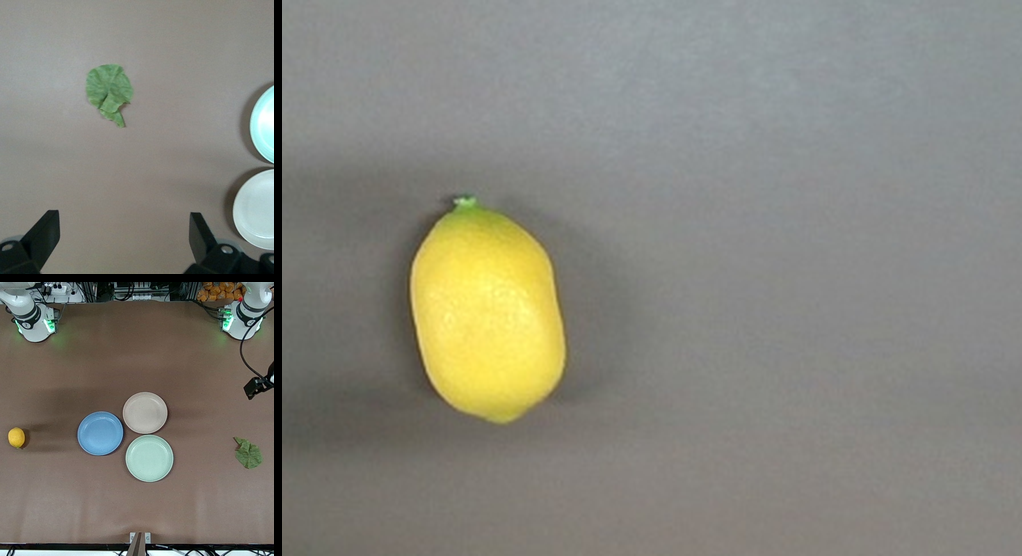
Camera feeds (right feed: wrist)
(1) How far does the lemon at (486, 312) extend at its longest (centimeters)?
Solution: 9.4 centimeters
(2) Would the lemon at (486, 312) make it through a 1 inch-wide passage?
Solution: no
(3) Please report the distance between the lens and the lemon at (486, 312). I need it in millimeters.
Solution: 331 millimeters
